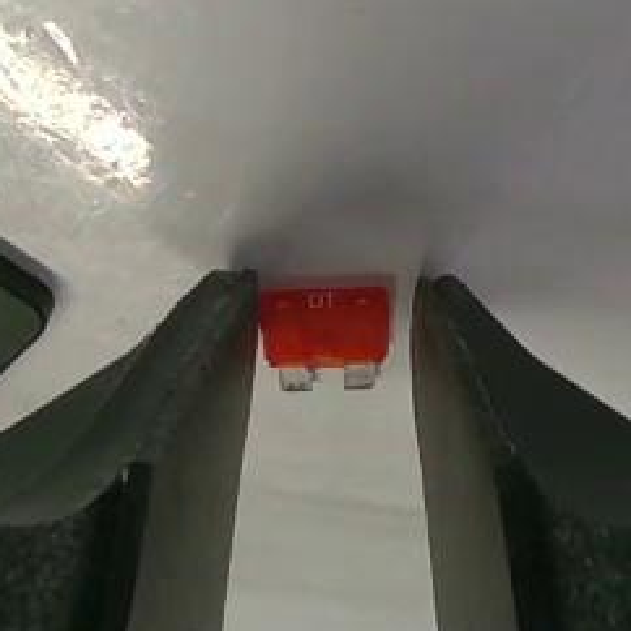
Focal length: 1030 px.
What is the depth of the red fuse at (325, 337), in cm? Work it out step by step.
True span ≈ 1.3 cm
Edge pixels: (325, 285), (325, 368)
Apparent span = 368 − 285 = 83 px
Distance = focal length × true span ÷ apparent span = 1030 × 1.3 ÷ 83 = 16.1 cm
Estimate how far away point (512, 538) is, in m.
0.066
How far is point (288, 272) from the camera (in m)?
0.150
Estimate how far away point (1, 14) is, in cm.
12.8
